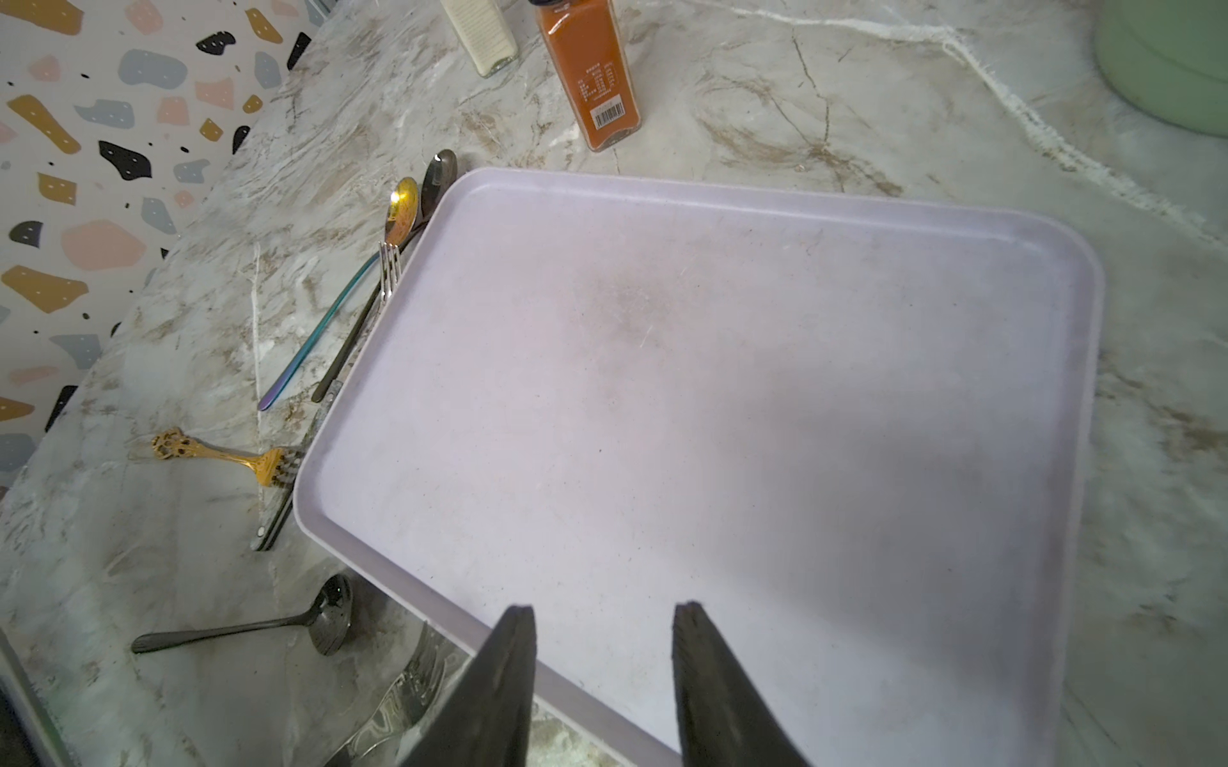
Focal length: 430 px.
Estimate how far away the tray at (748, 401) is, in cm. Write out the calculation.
Actual span ≈ 39.3 cm
Edges: (317, 438), (1078, 512)
Span in the image = √((1078 - 317)² + (512 - 438)²) = 765 px
Depth = focal length × actual span / span in the image = 430 × 39.3 / 765 = 22.1 cm
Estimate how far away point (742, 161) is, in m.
0.27
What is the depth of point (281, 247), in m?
0.41
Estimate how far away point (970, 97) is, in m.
0.24
